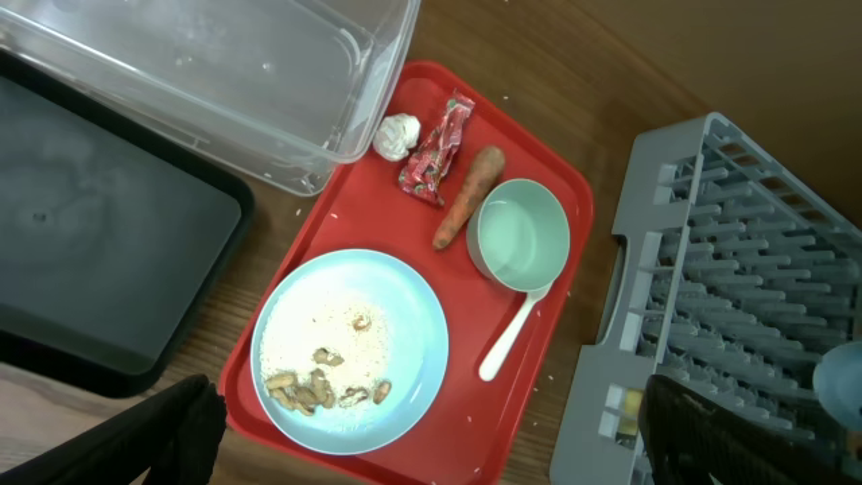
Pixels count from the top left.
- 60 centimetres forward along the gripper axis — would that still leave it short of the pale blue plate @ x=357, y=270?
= No
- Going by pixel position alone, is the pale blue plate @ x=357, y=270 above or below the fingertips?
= Above
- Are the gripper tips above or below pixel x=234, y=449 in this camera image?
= Above
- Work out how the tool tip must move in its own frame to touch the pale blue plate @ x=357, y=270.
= 7.1 centimetres left, 13.4 centimetres down, 29.2 centimetres forward
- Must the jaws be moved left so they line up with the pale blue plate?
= Yes
